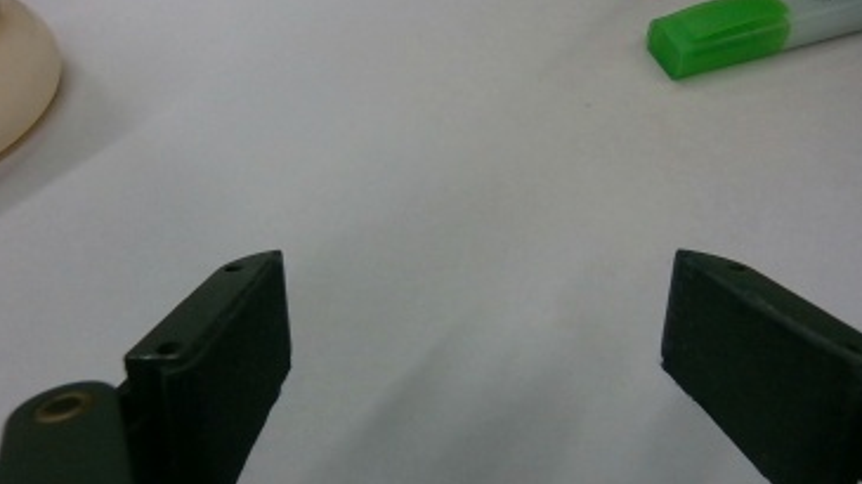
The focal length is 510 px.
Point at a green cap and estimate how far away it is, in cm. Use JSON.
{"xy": [728, 31], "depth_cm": 17.5}
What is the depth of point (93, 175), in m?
0.185
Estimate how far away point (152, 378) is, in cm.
6.4
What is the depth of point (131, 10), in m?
0.248
